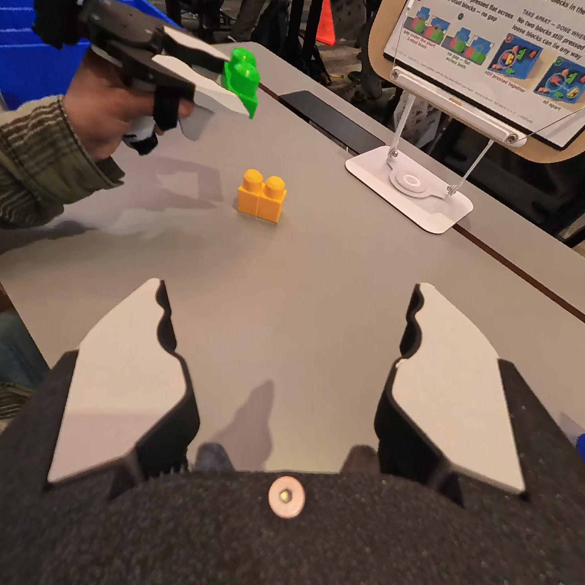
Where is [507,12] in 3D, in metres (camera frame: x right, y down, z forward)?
(0.258, -0.335, 0.356)

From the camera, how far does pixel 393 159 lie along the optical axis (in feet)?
1.964

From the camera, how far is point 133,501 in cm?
4.7

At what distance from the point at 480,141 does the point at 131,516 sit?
1.322 m

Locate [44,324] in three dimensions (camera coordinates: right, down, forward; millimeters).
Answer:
(-248, 33, 287)

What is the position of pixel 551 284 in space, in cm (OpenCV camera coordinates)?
(42.8, -1.2, 48.5)

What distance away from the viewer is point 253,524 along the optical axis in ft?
0.148

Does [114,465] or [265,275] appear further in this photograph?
[265,275]

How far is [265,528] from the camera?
4.5cm

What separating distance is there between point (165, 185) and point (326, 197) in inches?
10.00

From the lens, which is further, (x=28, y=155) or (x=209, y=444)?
(x=28, y=155)

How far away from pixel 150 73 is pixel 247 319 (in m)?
0.247

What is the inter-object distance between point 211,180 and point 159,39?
19.0 cm

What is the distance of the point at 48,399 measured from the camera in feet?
0.223

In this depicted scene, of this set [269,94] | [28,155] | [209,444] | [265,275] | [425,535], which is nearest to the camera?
[425,535]

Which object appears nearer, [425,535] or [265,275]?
[425,535]

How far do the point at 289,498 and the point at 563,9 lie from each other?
0.540 m

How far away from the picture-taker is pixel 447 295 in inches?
16.68

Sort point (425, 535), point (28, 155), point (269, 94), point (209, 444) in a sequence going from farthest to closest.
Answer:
1. point (269, 94)
2. point (28, 155)
3. point (209, 444)
4. point (425, 535)

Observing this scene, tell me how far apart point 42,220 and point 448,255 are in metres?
0.553

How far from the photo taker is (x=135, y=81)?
268mm

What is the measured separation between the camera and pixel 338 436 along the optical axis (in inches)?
11.20

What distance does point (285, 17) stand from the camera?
2.300 metres
